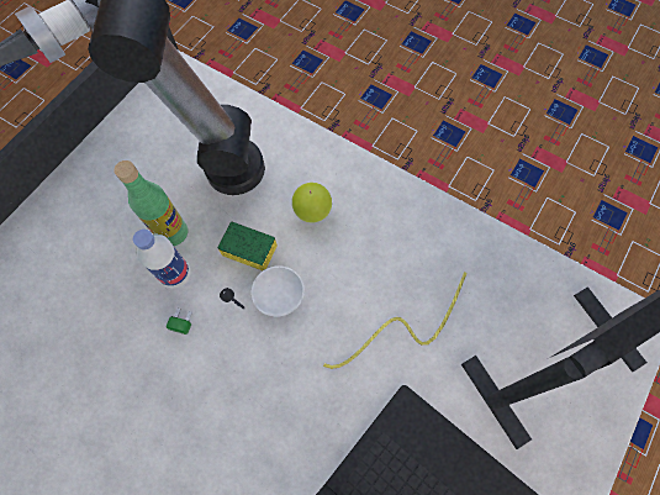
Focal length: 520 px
I need to know: is the bottle at (162,258) over 60 cm from the camera? Reply YES or NO.
YES

Using depth, how far is the bowl at (278,290) from the surface at (632,137), in centimeters?
170.9

Calculate the distance from the surface at (474,473) to the bottle at (162,258). Measure in centimeters.
61.0

Between the surface at (151,99) and the surface at (383,414), what's closest to the camera?
surface at (383,414)

Judging from the image, how far is the surface at (383,414) from the surface at (343,473), in centimeters?
11.1

